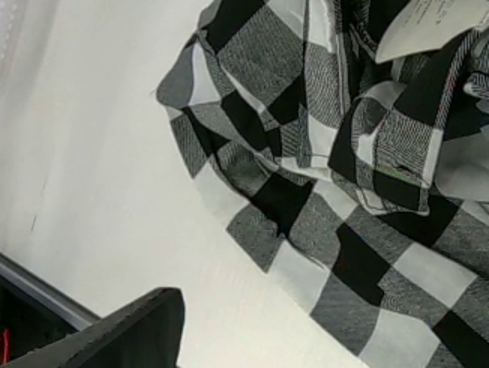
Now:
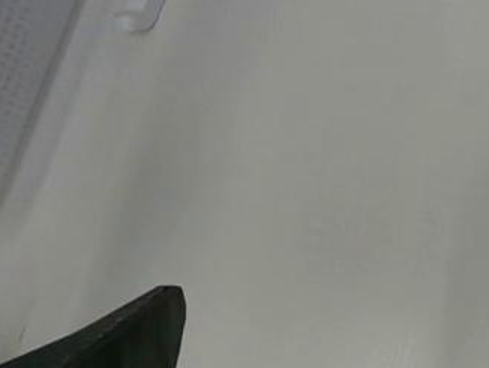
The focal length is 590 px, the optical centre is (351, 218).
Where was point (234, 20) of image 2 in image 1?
out of view
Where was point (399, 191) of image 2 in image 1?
hidden
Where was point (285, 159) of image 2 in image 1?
hidden
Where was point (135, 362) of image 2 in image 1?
on the gripper
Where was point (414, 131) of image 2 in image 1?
out of view
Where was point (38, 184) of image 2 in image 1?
[40, 51]
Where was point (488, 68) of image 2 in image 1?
out of view
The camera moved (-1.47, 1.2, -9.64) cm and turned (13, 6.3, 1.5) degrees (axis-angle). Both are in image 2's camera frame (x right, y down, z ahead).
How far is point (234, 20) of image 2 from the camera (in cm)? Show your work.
In image 1: out of view, so can't triangulate
Depth by eye ≈ 55.0 cm
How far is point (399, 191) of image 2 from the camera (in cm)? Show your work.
In image 1: hidden, so can't triangulate
Depth by eye ≈ 43.7 cm
